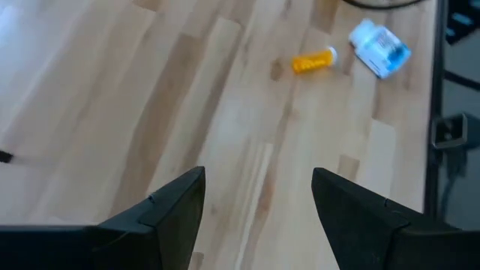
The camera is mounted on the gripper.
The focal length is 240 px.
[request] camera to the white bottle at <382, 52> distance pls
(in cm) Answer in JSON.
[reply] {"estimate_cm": 35.0}
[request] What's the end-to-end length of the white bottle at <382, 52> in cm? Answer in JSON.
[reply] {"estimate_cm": 8.8}
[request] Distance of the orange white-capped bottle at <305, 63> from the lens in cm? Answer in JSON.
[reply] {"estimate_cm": 35.2}
